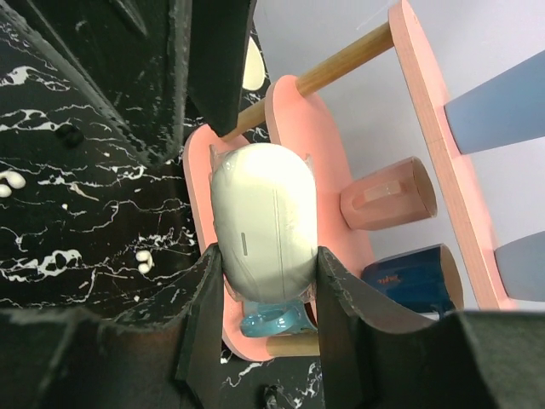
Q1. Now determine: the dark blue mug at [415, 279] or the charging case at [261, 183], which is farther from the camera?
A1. dark blue mug

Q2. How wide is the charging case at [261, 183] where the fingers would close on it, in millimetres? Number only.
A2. 38

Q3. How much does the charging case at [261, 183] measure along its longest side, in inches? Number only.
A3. 2.5

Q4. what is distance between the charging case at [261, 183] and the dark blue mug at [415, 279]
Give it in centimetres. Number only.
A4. 33.7

